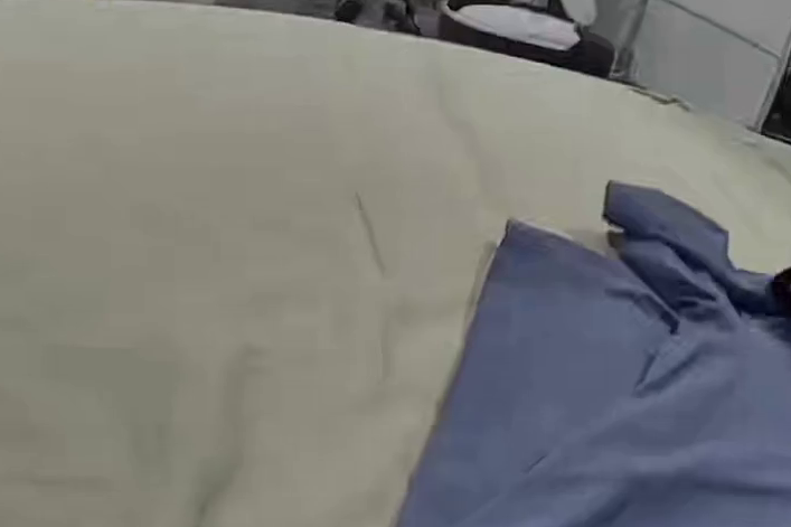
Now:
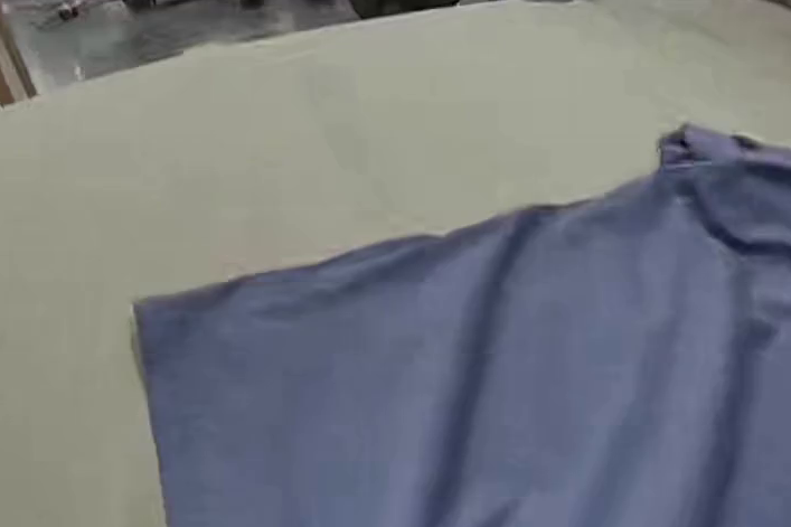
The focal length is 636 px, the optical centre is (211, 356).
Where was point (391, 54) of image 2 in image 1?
[500, 79]
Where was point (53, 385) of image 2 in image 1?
[141, 215]
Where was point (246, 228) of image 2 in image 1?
[358, 155]
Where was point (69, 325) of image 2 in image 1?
[166, 173]
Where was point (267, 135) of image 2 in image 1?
[381, 96]
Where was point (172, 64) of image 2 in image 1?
[288, 17]
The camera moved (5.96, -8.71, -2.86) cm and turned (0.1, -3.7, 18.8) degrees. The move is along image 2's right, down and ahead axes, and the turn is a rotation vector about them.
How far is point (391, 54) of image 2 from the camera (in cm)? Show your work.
Match in image 1: (500, 79)
Lens distortion: too large to triangulate
Depth ~ 75.5 cm
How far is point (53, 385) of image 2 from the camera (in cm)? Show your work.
Match in image 1: (141, 215)
Lens distortion: small
Without the rotation = (141, 215) rotated by (-0.1, 3.7, -18.8) degrees = (141, 240)
Parallax in y = 240 - 385 = -145 px
Pixels from centre = 240 - 356 = -116 px
Depth = (focal length * move down - pixels from centre * move ahead) / parallax = (636 * (-8.71) - (-116) * (-2.86)) / (-145) = (-5539.56 - 331.76) / (-145) = -5871.32 / (-145) = 40.5 cm
